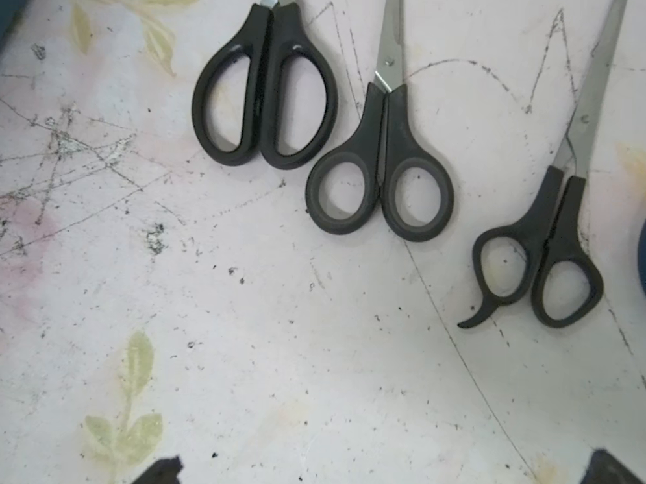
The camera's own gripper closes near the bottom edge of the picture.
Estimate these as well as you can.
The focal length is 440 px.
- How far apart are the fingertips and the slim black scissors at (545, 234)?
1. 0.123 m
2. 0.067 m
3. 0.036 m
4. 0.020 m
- 1
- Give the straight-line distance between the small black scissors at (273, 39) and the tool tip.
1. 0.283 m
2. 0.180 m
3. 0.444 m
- 2
